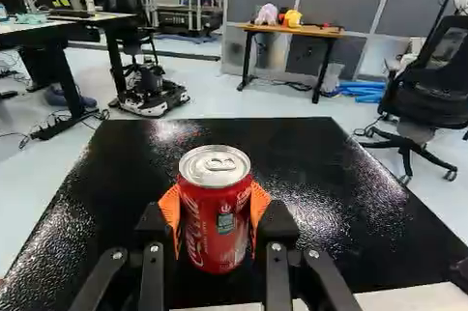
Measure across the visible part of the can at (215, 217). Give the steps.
True size: about 11.3 cm
Edges: (215, 145), (215, 273)
Apparent size = 273 - 145 = 128 px
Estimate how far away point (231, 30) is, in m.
3.046
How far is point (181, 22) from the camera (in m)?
5.168
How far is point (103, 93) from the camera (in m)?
2.645
